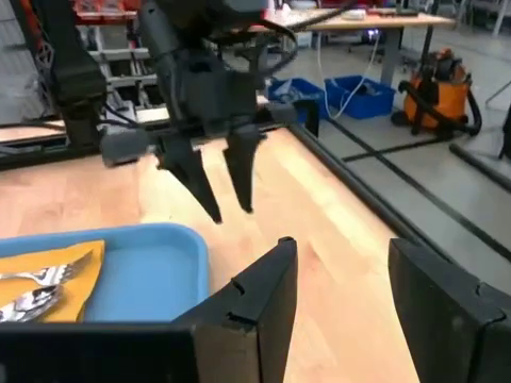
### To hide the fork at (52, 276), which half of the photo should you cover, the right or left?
left

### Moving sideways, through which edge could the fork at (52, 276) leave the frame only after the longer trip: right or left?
right

